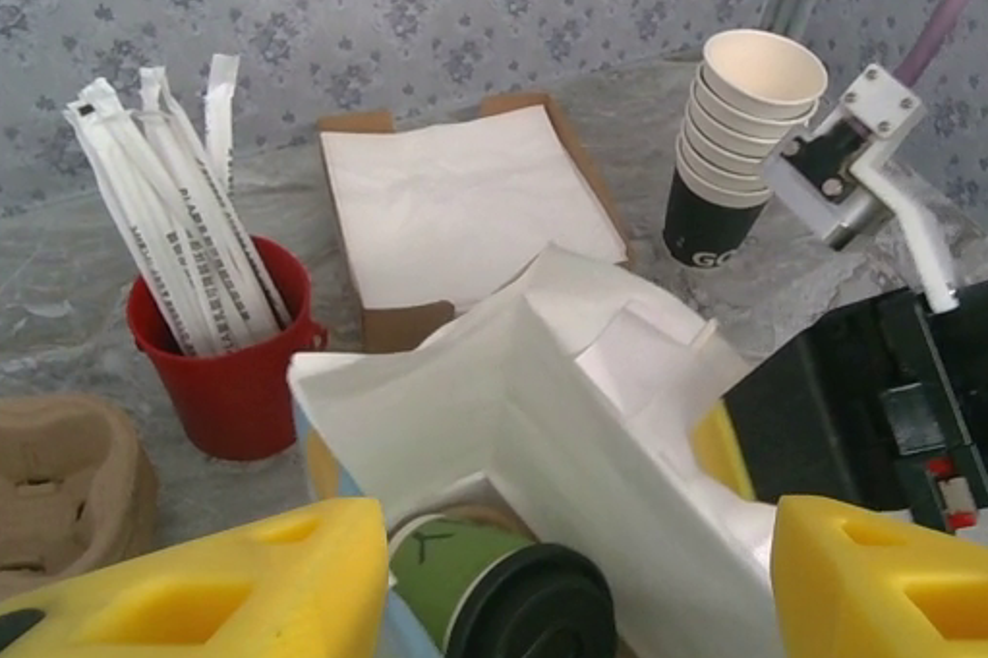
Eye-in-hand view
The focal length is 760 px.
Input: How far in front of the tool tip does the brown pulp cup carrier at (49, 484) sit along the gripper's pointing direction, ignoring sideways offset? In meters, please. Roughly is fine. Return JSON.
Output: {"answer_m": 0.23}
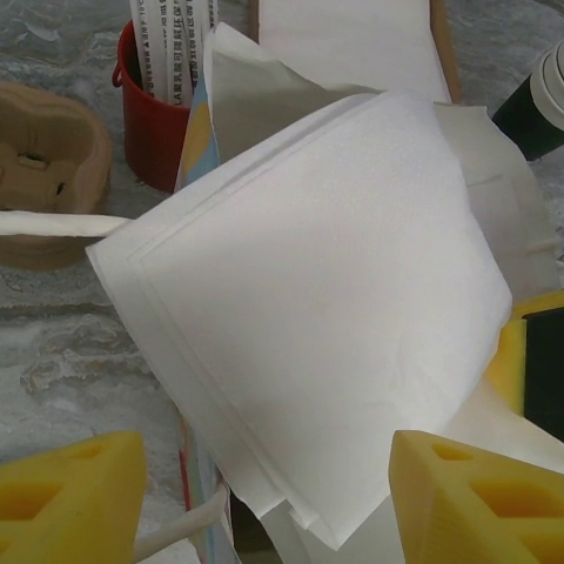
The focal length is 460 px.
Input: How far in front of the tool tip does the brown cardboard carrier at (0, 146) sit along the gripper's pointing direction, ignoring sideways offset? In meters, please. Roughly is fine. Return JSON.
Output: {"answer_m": 0.26}
